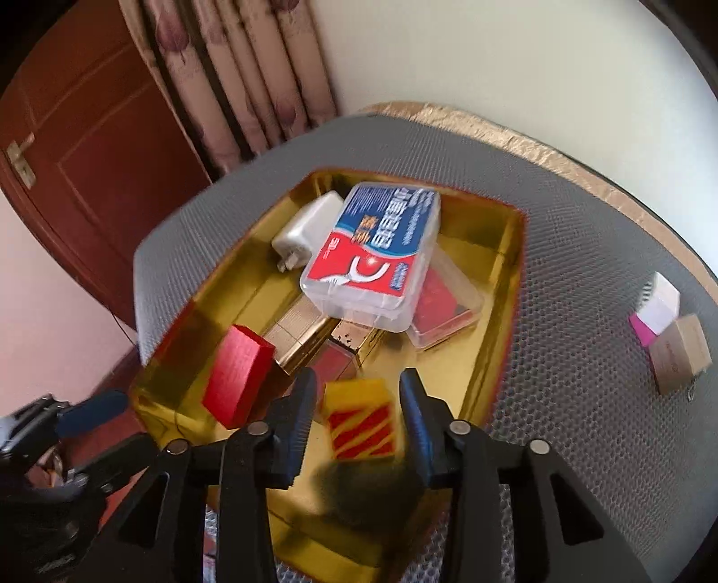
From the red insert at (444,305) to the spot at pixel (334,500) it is 12.9 cm.
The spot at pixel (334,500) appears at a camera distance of 12.6 cm.
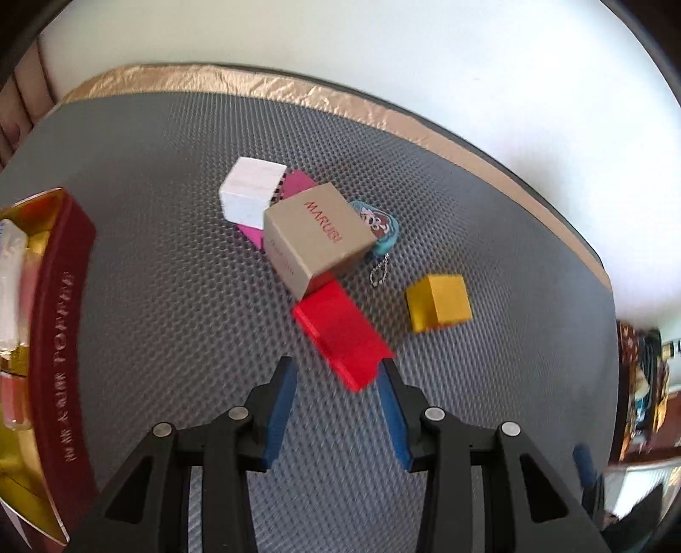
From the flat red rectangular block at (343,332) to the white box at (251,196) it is 9.0 cm.
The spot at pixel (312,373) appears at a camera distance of 14.6 cm.
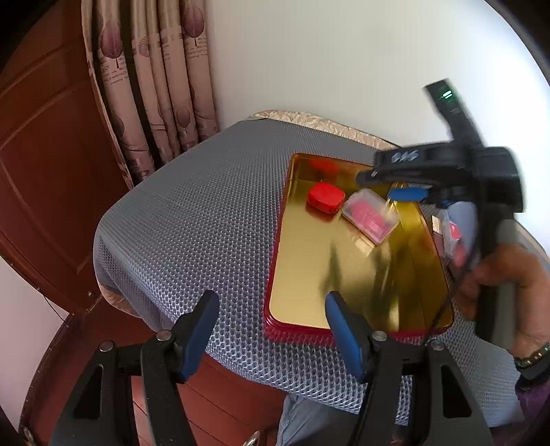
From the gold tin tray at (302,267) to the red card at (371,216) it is 11.8 cm.
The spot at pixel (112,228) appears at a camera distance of 26.8 cm.
